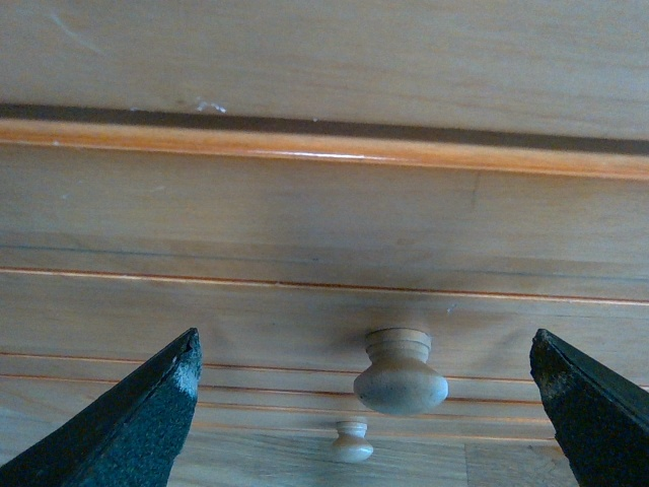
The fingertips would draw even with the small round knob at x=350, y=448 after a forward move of 2.7 in.
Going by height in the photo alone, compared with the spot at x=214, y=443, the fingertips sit higher.
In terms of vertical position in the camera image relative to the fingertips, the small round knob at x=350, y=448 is further down.
